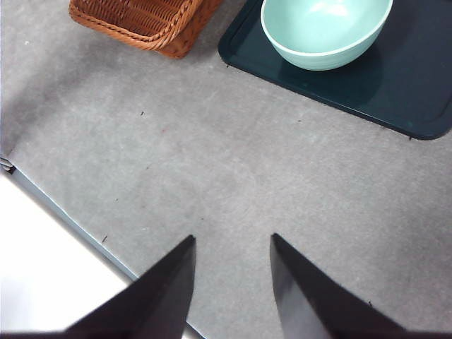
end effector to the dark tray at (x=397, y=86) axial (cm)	21.4
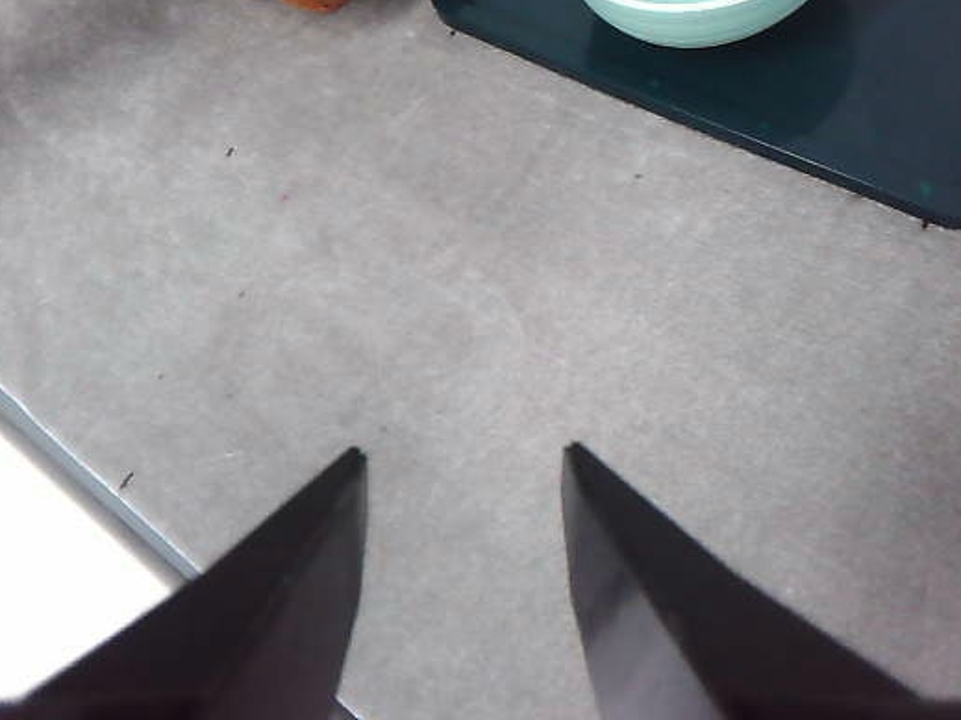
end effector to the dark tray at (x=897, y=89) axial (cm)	21.4
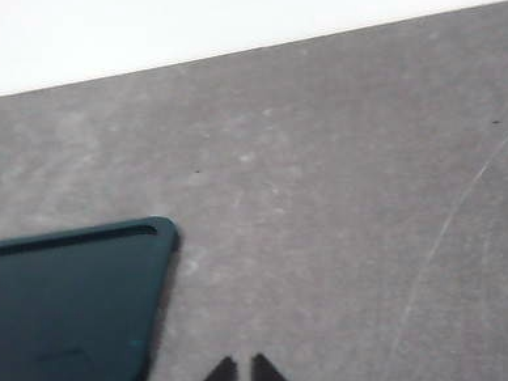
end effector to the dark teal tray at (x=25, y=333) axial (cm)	19.0
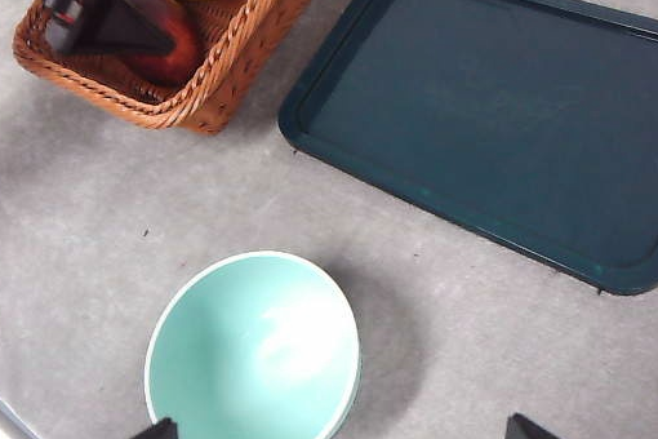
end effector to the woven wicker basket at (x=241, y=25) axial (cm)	30.4
